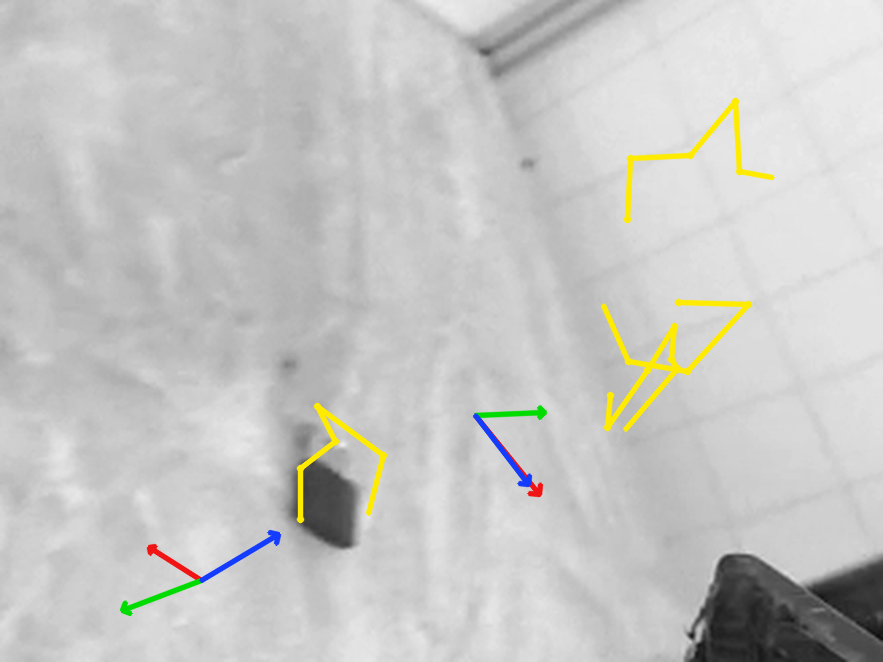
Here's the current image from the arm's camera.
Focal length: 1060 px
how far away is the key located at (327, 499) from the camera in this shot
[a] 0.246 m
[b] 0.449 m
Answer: [b] 0.449 m
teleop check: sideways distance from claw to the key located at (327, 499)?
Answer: Right: 0.007 m
